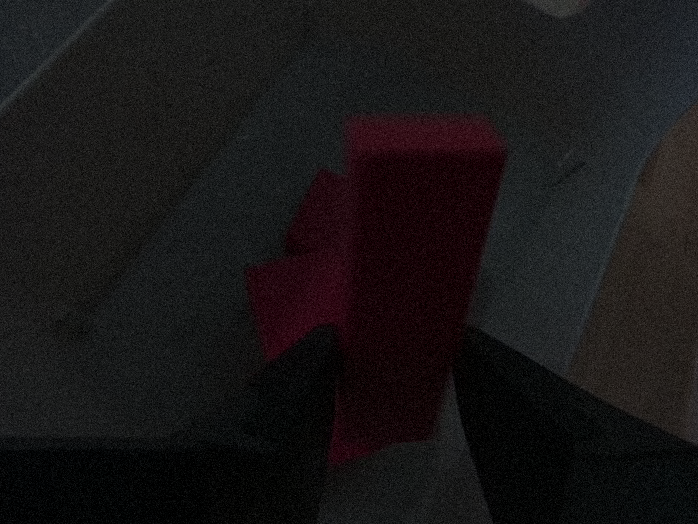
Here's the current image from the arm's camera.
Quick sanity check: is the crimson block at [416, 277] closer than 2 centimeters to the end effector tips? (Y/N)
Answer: N.
